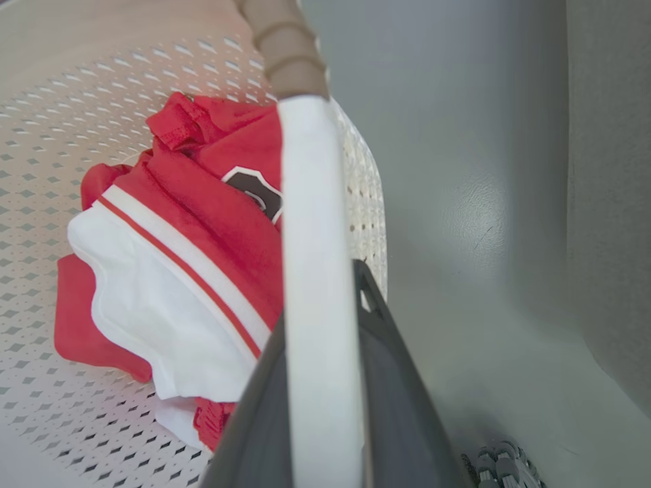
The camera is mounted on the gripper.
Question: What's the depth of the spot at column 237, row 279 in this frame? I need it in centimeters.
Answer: 14.1

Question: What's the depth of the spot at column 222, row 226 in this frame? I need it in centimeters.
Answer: 15.3

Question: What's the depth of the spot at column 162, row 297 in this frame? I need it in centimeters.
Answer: 14.5

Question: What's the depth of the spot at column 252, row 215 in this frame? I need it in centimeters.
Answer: 15.6

